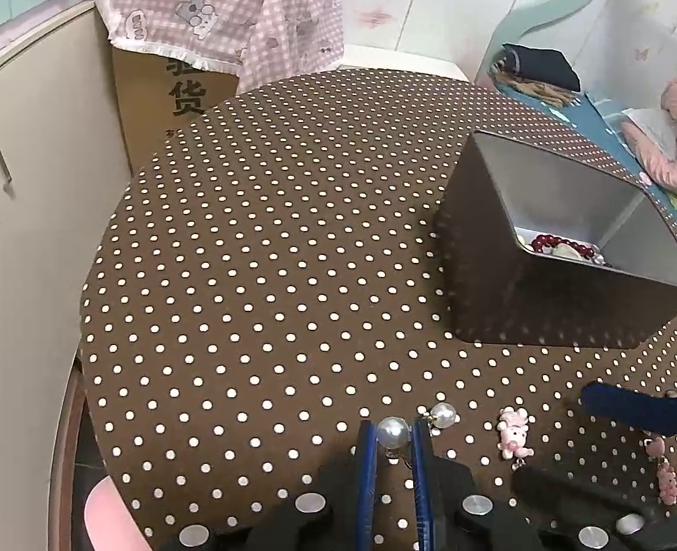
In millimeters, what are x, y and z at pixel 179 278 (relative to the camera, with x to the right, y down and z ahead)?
(-85, -1, 191)

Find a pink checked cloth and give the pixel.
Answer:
[218, 6]

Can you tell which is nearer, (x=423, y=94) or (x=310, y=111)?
(x=310, y=111)

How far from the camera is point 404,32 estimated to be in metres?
1.37

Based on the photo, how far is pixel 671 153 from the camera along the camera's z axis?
1002mm

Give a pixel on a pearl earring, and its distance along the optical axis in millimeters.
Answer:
[395, 432], 122 millimeters

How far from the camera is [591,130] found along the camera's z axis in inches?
47.06

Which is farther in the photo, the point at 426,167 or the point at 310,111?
the point at 310,111

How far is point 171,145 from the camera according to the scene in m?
0.27

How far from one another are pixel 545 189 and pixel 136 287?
0.25 metres

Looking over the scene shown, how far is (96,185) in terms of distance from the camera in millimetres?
869

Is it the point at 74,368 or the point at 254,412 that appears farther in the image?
the point at 74,368

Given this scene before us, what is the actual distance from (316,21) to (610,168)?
38.09 inches

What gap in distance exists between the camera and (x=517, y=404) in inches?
6.48

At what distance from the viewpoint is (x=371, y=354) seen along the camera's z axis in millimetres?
175

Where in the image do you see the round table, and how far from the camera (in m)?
(273,269), 0.200 m

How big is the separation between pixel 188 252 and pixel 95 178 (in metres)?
0.92

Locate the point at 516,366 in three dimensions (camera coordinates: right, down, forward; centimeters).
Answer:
(9.3, 4.6, 17.9)

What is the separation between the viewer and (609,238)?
23.6cm
